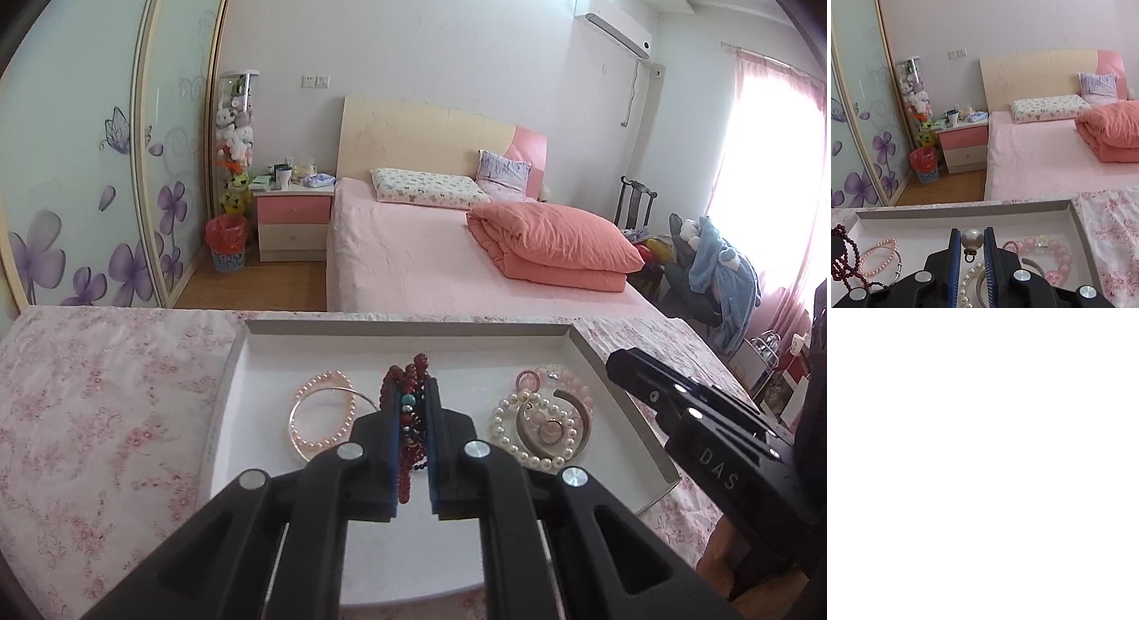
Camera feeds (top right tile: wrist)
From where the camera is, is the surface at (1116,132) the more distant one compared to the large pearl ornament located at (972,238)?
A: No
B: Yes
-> B: Yes
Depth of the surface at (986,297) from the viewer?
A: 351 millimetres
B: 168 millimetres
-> B: 168 millimetres
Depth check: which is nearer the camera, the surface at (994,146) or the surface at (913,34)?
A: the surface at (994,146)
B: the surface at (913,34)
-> A: the surface at (994,146)
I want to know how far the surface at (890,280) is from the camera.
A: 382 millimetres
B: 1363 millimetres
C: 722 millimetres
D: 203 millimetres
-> D: 203 millimetres
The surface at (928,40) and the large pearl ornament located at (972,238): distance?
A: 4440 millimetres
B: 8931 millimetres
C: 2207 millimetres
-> C: 2207 millimetres
